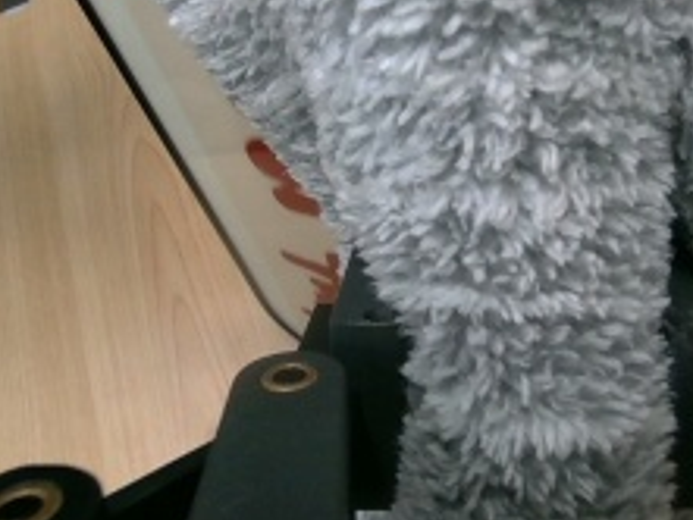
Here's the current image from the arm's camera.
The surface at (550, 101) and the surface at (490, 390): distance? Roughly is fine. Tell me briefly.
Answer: Estimated: 3 cm.
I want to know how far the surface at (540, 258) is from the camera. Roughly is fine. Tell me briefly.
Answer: 7 cm or so.
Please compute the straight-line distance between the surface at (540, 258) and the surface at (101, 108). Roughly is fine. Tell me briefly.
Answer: Approximately 33 cm.
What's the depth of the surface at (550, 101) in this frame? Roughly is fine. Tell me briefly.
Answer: Maybe 6 cm.
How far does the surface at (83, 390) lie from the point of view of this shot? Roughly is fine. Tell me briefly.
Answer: I'd estimate 30 cm.
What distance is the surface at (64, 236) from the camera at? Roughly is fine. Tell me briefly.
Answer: It's roughly 34 cm from the lens.
